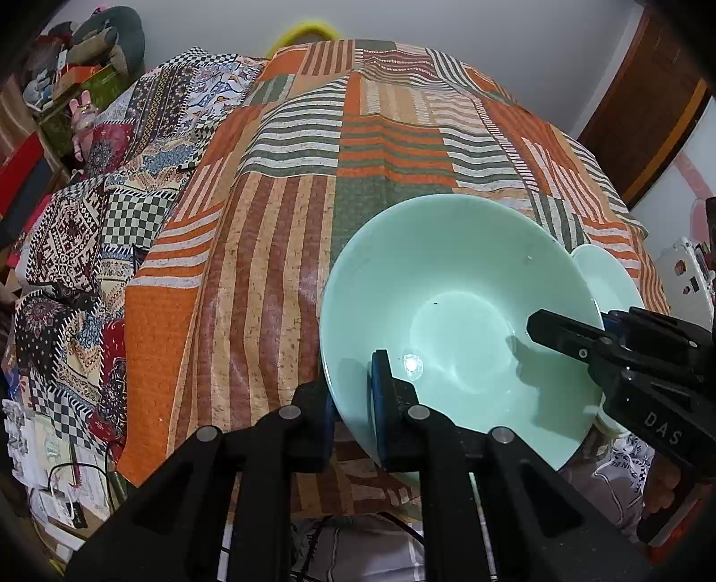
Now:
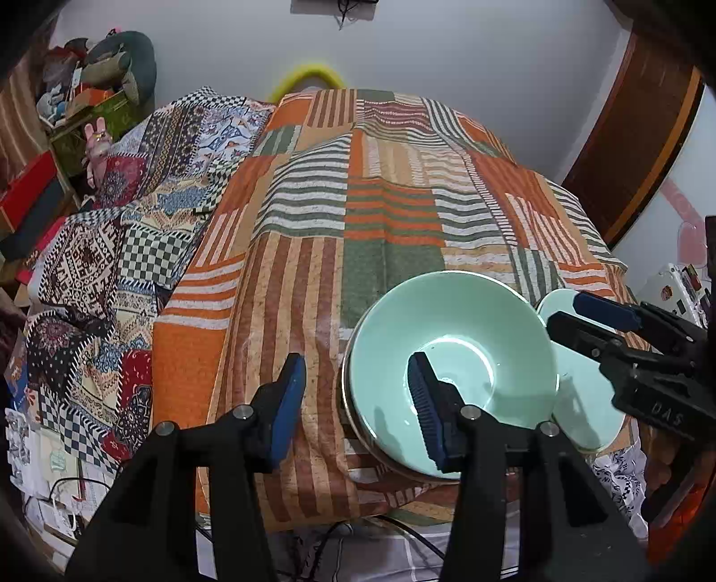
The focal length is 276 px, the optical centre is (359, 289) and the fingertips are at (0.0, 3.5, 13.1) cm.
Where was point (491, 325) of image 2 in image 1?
[509, 274]
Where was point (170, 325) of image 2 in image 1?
[141, 288]
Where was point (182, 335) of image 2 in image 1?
[153, 297]
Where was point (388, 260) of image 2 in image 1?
[389, 199]
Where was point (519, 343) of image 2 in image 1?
[548, 291]
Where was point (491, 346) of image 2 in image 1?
[509, 299]
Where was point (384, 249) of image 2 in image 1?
[384, 186]
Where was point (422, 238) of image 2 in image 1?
[429, 177]
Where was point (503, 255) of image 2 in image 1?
[524, 200]
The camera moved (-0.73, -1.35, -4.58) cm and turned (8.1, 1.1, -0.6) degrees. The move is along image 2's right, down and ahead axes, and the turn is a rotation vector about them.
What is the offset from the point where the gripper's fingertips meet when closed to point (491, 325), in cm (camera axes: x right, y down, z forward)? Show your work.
Same point in image 1: (509, 274)
Lens distortion: too large to triangulate
Estimated depth ~ 19.3 cm
Right of the camera ~ 10.1 cm
Down from the camera ~ 2.8 cm
From the fingertips = (right, down, depth) - fingertips = (10.1, 2.8, 19.3) - (0.0, 3.5, 13.1) = (10.1, -0.7, 6.2) cm
Between the fingers? no
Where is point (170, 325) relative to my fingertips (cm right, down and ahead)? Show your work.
Same point in image 1: (141, 288)
Lens distortion: too large to triangulate
Estimated depth ~ 23.4 cm
Right of the camera ~ -19.4 cm
Down from the camera ~ 3.7 cm
From the fingertips = (right, down, depth) - fingertips = (-19.4, 3.7, 23.4) - (0.0, 3.5, 13.1) = (-19.4, 0.2, 10.3) cm
Between the fingers? no
